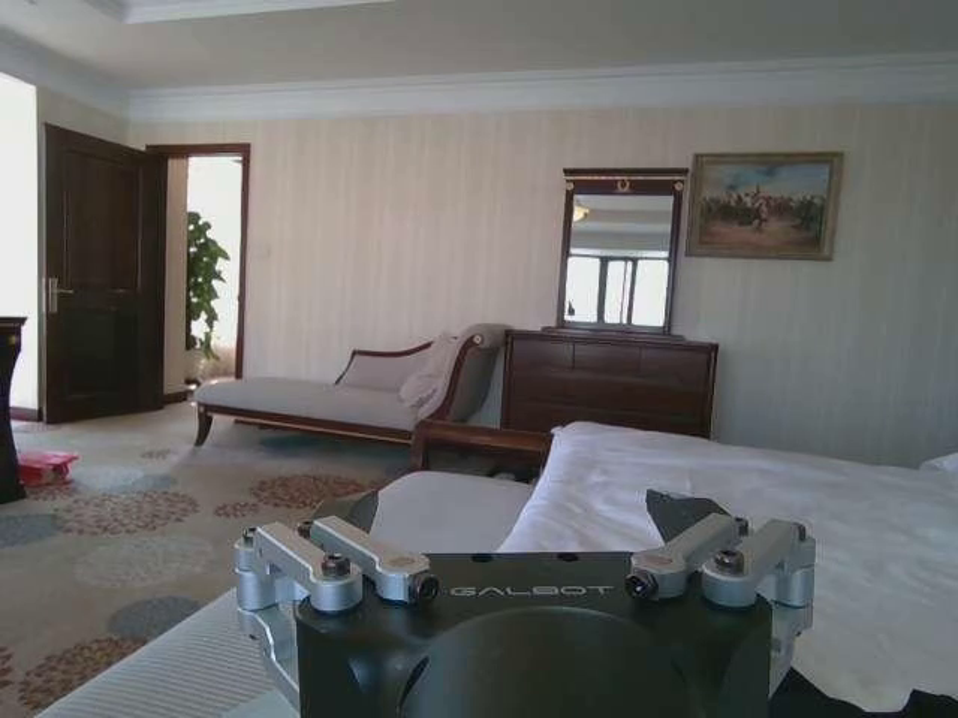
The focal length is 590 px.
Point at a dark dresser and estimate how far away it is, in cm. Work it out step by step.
Pixel: (623, 380)
Edges: (503, 378), (712, 389)
Size in pixels = sqrt((712 - 503)**2 + (389 - 378)**2) = 209 px
True size ~ 113.0 cm
Depth = focal length * true size / size in pixels = 590 * 113.0 / 209 = 319.0 cm
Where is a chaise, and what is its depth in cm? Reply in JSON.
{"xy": [434, 380], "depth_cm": 338.3}
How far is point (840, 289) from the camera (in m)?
3.320
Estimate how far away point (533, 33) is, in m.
3.145
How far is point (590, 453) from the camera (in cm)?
149.1
